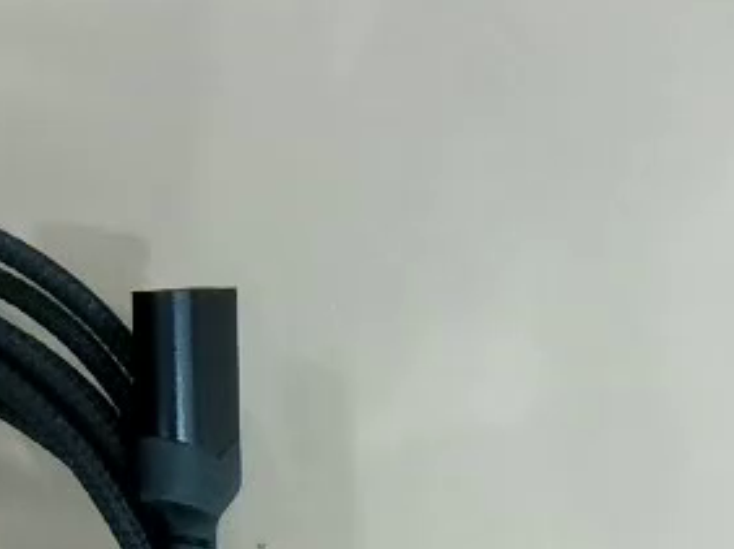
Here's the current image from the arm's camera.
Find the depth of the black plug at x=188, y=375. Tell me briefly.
12.1cm or so.
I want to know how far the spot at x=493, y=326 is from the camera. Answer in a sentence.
The spot at x=493, y=326 sits about 17.9cm away.
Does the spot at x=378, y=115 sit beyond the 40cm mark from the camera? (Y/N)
N.
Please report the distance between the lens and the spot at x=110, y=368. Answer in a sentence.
It's about 14.0cm away.
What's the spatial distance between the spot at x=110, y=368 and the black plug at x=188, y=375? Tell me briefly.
~2.5cm
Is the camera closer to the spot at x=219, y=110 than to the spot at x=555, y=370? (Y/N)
Y.
